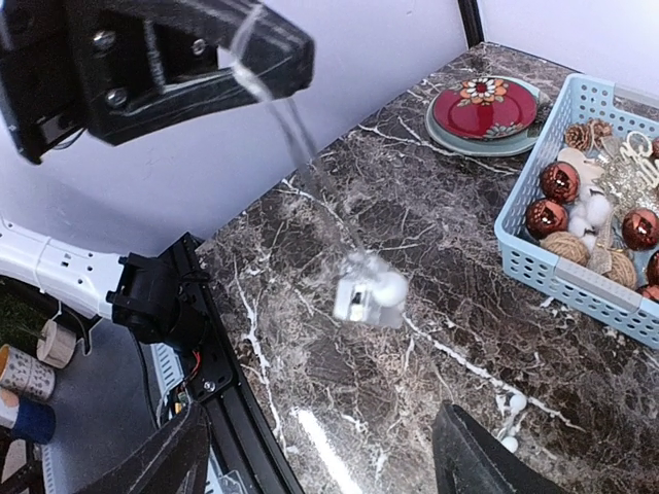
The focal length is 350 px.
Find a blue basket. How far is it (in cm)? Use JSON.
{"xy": [520, 254], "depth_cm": 28.0}
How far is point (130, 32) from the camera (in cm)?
8.5
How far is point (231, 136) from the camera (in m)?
0.544
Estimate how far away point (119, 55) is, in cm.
8.7
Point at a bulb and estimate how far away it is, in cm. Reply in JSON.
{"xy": [389, 292], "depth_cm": 38.3}
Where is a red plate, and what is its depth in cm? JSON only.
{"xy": [484, 107], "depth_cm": 45.9}
